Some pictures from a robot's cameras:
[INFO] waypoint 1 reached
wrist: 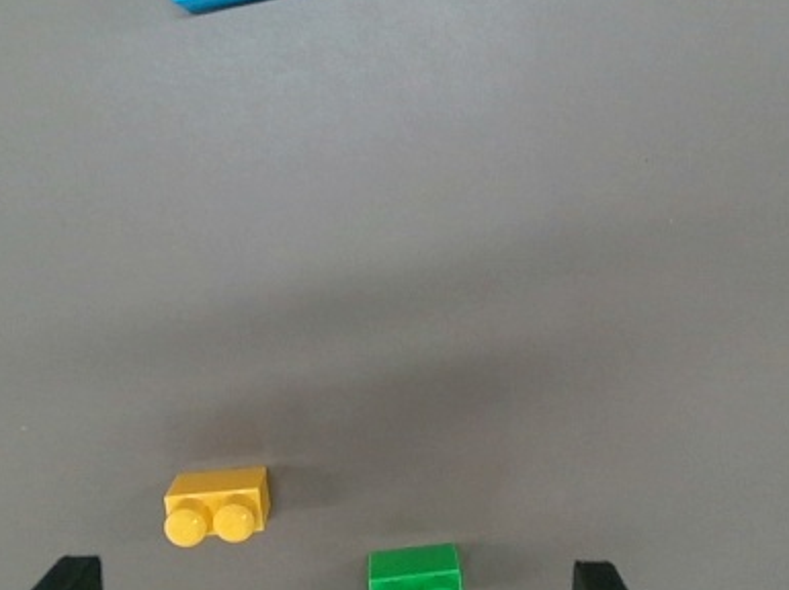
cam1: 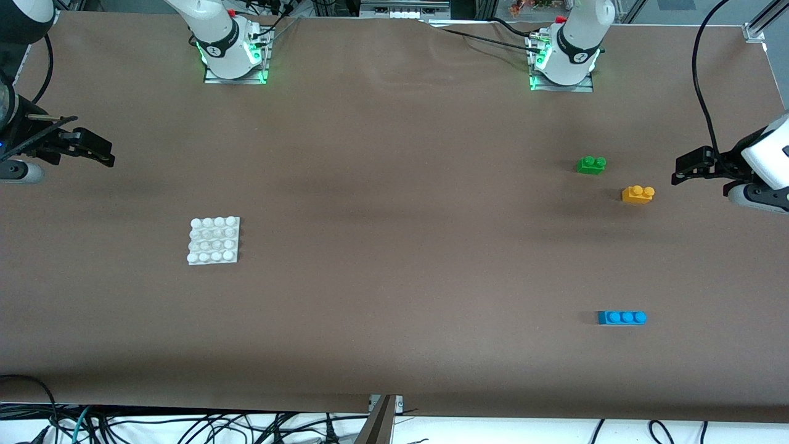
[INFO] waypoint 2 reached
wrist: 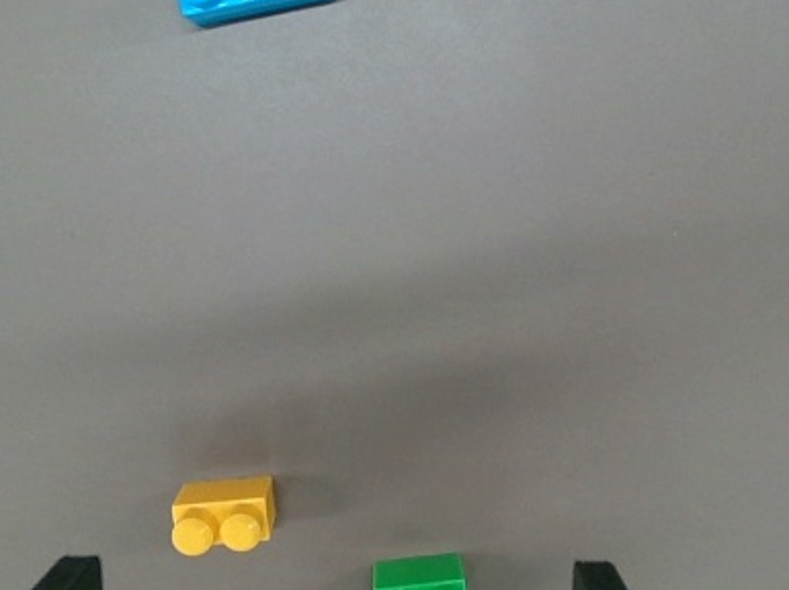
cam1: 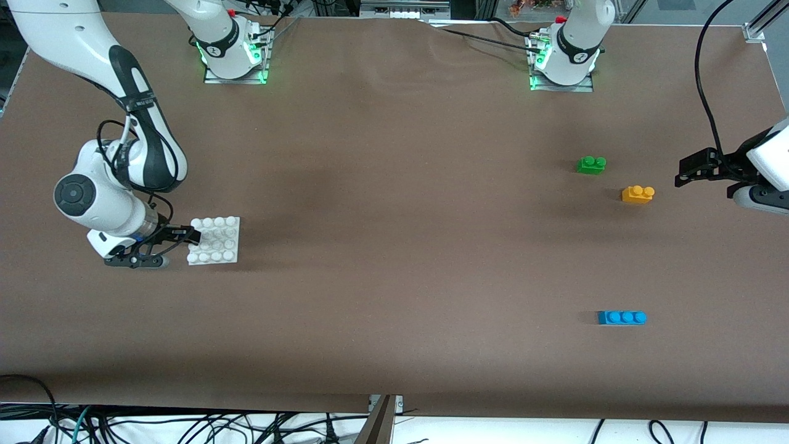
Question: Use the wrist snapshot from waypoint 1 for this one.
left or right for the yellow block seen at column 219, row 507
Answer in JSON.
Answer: {"value": "left"}

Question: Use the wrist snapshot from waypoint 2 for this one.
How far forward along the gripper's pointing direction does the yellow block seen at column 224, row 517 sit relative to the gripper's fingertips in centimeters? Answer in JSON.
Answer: {"value_cm": 35}

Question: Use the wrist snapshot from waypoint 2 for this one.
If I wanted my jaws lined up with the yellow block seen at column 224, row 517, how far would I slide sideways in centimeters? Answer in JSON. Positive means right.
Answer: {"right_cm": -10}

